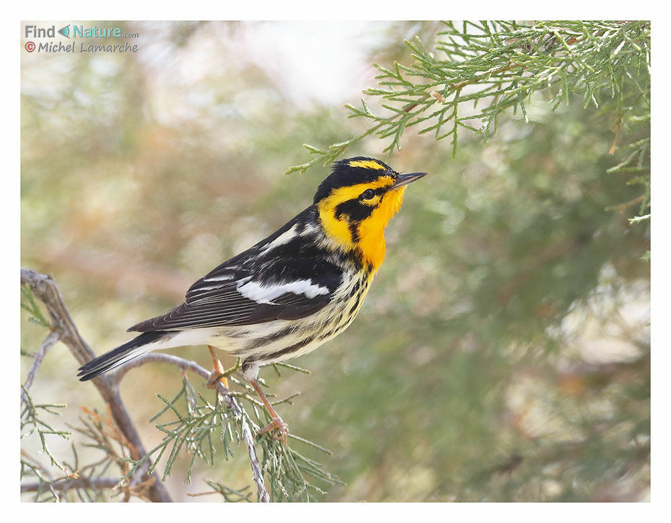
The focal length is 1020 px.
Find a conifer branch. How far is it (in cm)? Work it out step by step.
Position in the image: (508, 82)
Endpoints: (288, 171), (648, 63)
Apparent size = √((648 − 288)² + (171 − 63)²) = 376 px
Physical size ≈ 10.4 cm
Depth = focal length × physical size / apparent size = 1020 × 10.4 / 376 = 28.2 cm
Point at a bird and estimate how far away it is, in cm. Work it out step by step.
Position in the image: (285, 282)
Endpoints: (80, 379), (424, 175)
Apparent size = √((424 − 80)² + (379 − 175)²) = 400 px
Physical size ≈ 11.8 cm
Depth = focal length × physical size / apparent size = 1020 × 11.8 / 400 = 30.1 cm
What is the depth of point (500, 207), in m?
0.428
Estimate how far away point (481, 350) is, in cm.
42.5
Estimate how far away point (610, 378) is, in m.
0.452
